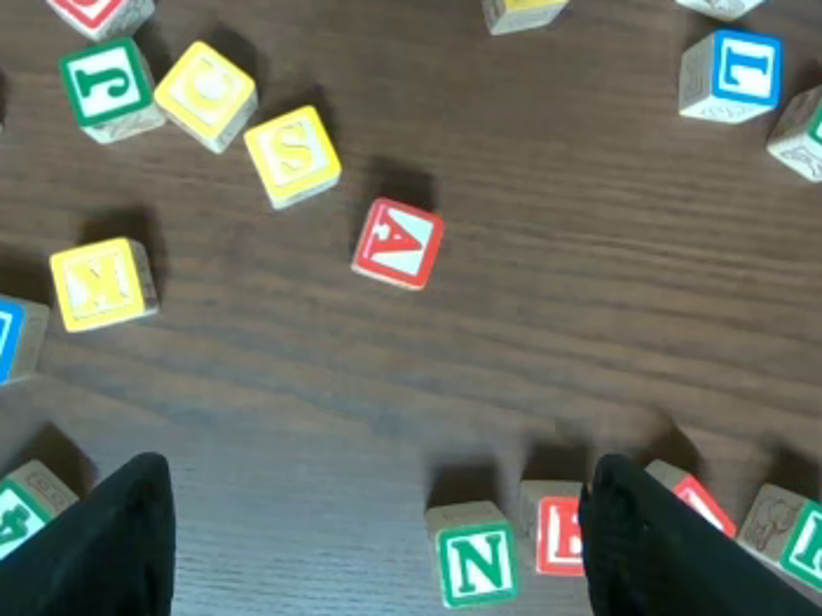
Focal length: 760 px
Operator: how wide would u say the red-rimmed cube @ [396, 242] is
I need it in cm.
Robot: Best guess: 3.1 cm.
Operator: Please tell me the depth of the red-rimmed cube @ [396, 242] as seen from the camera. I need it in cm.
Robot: The camera is 29.8 cm from the red-rimmed cube @ [396, 242].
